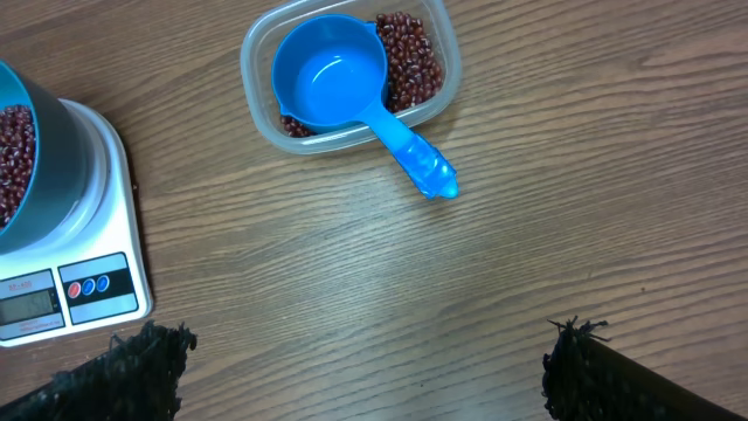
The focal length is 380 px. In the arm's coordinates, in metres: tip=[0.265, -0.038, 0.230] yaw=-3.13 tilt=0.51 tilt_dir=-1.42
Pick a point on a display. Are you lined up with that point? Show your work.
Display: pixel (29, 305)
Going straight down, the gripper lands at: (394, 270)
Gap right in the image ≈ -0.335 m
Gap up in the image ≈ -0.035 m
Image right, in the arm's axes = (cos(yaw), sin(yaw)) = (cos(-3.13), sin(-3.13)) = (-1.000, -0.012)
Image up, in the arm's axes = (-sin(yaw), cos(yaw)) = (0.012, -1.000)
Move = gap right × image right + gap up × image up = -0.335 × (-1.000, -0.012) + (-0.035) × (0.012, -1.000) = (0.335, 0.039) m
Goal = tip + move = (0.265, -0.038) + (0.335, 0.039) = (0.600, 0.001) m
Distance to move = √(0.335² + 0.039²) = 0.337 m
Lined up (within 0.02 m)? 0.337 ≥ 0.02, so no
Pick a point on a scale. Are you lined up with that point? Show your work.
Scale: pixel (74, 284)
Going straight down, the gripper lands at: (394, 270)
Gap right in the image ≈ -0.291 m
Gap up in the image ≈ -0.016 m
Image right, in the arm's axes = (cos(yaw), sin(yaw)) = (cos(-3.13), sin(-3.13)) = (-1.000, -0.012)
Image up, in the arm's axes = (-sin(yaw), cos(yaw)) = (0.012, -1.000)
Move = gap right × image right + gap up × image up = -0.291 × (-1.000, -0.012) + (-0.016) × (0.012, -1.000) = (0.291, 0.019) m
Goal = tip + move = (0.265, -0.038) + (0.291, 0.019) = (0.556, -0.019) m
Distance to move = √(0.291² + 0.019²) = 0.292 m
Lined up (within 0.02 m)? 0.292 ≥ 0.02, so no
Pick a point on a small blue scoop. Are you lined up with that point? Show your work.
Small blue scoop: pixel (331, 56)
Going straight down, the gripper lands at: (394, 270)
Gap right in the image ≈ -0.051 m
Gap up in the image ≈ 0.180 m
Image right, in the arm's axes = (cos(yaw), sin(yaw)) = (cos(-3.13), sin(-3.13)) = (-1.000, -0.012)
Image up, in the arm's axes = (-sin(yaw), cos(yaw)) = (0.012, -1.000)
Move = gap right × image right + gap up × image up = -0.051 × (-1.000, -0.012) + 0.180 × (0.012, -1.000) = (0.053, -0.179) m
Goal = tip + move = (0.265, -0.038) + (0.053, -0.179) = (0.318, -0.217) m
Distance to move = √(0.053² + (-0.179)²) = 0.187 m
Lined up (within 0.02 m)? 0.187 ≥ 0.02, so no
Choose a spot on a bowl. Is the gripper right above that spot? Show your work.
Bowl: pixel (282, 19)
Going straight down, the gripper lands at: (394, 270)
Gap right in the image ≈ -0.084 m
Gap up in the image ≈ 0.195 m
Image right, in the arm's axes = (cos(yaw), sin(yaw)) = (cos(-3.13), sin(-3.13)) = (-1.000, -0.012)
Image up, in the arm's axes = (-sin(yaw), cos(yaw)) = (0.012, -1.000)
Move = gap right × image right + gap up × image up = -0.084 × (-1.000, -0.012) + 0.195 × (0.012, -1.000) = (0.086, -0.194) m
Goal = tip + move = (0.265, -0.038) + (0.086, -0.194) = (0.351, -0.232) m
Distance to move = √(0.086² + (-0.194)²) = 0.212 m
Lined up (within 0.02 m)? 0.212 ≥ 0.02, so no
